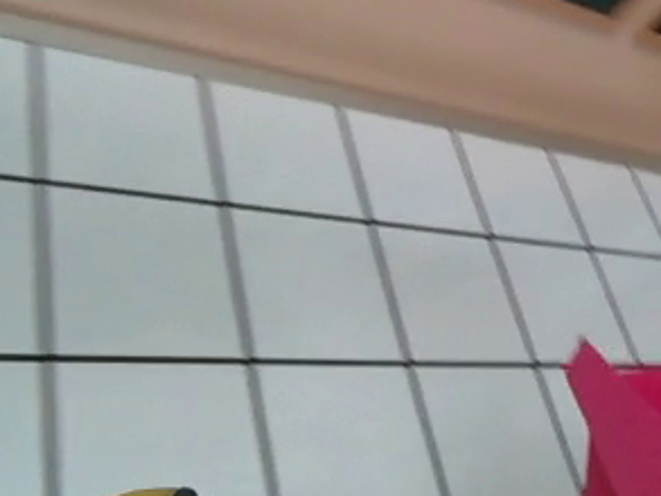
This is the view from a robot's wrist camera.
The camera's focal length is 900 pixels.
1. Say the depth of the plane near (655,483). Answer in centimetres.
28.6 centimetres
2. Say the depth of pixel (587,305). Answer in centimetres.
63.3 centimetres
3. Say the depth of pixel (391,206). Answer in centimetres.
59.1 centimetres
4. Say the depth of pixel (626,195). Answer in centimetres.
74.4 centimetres
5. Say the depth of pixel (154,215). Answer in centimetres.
49.9 centimetres
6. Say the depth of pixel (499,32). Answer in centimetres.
65.0 centimetres
